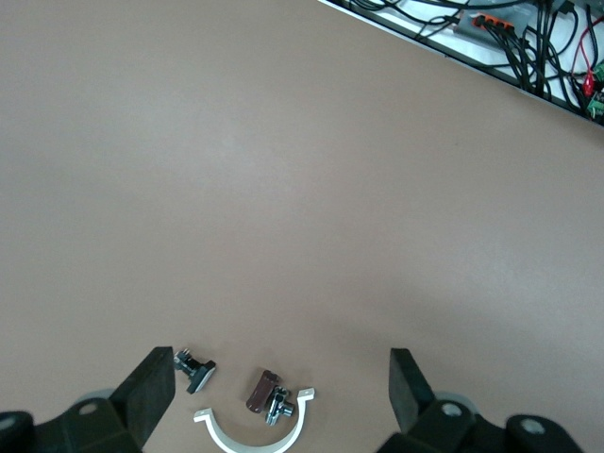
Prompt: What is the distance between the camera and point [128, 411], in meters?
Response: 0.113

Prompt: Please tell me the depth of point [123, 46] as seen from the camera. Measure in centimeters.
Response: 58.5

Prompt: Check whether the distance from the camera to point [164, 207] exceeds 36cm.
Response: yep

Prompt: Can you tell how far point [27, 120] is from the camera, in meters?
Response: 0.594

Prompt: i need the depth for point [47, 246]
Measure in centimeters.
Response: 60.2

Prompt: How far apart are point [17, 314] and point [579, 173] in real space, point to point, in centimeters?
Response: 94.5

